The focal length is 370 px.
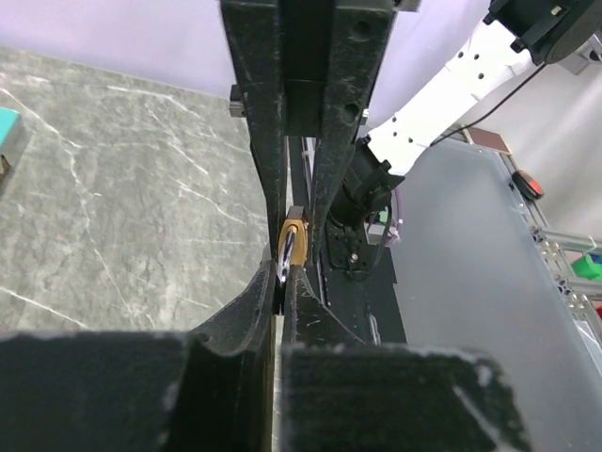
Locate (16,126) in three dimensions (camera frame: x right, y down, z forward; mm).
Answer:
(-354, -127, 455)

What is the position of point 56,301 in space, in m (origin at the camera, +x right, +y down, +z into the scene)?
(-0.266, 0.080, 0.399)

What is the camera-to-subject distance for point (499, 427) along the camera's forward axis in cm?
3.0

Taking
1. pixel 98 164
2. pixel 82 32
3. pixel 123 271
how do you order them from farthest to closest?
1. pixel 82 32
2. pixel 98 164
3. pixel 123 271

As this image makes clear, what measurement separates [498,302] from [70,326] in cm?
63.8

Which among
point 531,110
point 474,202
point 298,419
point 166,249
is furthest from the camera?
point 531,110

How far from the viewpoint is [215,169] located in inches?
22.82

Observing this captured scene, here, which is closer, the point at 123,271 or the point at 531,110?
the point at 123,271

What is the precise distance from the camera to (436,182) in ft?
2.504

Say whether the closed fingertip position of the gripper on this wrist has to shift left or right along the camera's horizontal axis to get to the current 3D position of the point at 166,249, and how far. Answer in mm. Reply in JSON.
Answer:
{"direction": "left", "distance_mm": 168}

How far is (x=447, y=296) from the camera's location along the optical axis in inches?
23.57

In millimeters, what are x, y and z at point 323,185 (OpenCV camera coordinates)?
(11, -20, 170)

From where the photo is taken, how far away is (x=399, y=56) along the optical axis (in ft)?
2.310

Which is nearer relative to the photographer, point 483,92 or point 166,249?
point 483,92

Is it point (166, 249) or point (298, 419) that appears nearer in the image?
point (298, 419)

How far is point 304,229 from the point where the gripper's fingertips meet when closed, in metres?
0.029

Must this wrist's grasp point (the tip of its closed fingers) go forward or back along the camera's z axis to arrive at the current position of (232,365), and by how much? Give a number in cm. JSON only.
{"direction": "back", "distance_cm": 9.9}

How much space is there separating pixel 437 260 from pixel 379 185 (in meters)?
0.222

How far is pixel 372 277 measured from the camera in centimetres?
56.4

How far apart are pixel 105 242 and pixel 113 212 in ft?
0.151

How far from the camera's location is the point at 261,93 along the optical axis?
0.151 metres

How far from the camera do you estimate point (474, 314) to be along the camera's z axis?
1.967ft

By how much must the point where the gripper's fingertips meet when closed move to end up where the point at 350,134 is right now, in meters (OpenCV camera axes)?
(0.028, -0.059, 0.011)

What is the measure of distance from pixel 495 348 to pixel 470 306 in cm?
7.2

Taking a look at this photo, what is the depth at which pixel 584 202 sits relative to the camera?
3.428 ft

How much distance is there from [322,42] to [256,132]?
46 mm

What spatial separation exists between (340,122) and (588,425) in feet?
2.212
